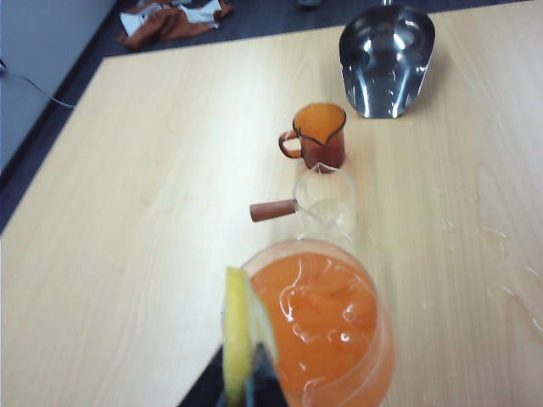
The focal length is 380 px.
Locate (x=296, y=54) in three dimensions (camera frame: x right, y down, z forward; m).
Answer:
(0.028, -0.237, 0.610)

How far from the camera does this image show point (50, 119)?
200.3 centimetres

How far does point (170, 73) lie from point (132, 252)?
1.139ft

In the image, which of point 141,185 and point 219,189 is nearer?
point 219,189

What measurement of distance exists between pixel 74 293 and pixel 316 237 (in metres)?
0.272

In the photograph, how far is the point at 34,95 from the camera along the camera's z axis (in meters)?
1.937

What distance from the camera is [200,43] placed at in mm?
2130

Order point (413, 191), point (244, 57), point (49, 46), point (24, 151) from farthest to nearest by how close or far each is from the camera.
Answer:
1. point (49, 46)
2. point (24, 151)
3. point (244, 57)
4. point (413, 191)

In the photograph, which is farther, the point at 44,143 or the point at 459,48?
the point at 44,143

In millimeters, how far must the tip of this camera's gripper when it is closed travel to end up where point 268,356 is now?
9

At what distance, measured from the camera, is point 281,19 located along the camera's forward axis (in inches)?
82.82

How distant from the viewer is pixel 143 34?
7.073ft

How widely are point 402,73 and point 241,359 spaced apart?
497mm

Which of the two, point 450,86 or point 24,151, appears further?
point 24,151

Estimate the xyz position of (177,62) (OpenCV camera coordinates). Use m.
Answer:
(-0.174, -0.246, 0.668)

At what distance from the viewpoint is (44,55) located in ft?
6.576

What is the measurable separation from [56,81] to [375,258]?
224.2cm

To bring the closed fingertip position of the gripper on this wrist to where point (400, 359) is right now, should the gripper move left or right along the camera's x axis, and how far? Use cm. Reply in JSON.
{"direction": "right", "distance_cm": 11.0}

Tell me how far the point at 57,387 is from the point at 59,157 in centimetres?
34.1

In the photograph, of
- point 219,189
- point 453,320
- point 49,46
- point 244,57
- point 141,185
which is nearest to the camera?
point 453,320

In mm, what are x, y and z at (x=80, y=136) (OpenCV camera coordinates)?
(-306, -105, 596)

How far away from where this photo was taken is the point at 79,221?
19.24 inches

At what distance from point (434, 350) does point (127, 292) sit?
305mm

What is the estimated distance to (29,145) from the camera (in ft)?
6.209

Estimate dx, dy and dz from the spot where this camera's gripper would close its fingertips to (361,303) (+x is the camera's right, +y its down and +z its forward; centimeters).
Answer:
(4.5, 0.6, 7.4)

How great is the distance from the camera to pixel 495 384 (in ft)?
0.977

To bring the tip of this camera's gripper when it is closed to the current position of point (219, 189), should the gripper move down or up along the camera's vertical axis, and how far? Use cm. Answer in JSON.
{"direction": "up", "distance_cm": 5.6}
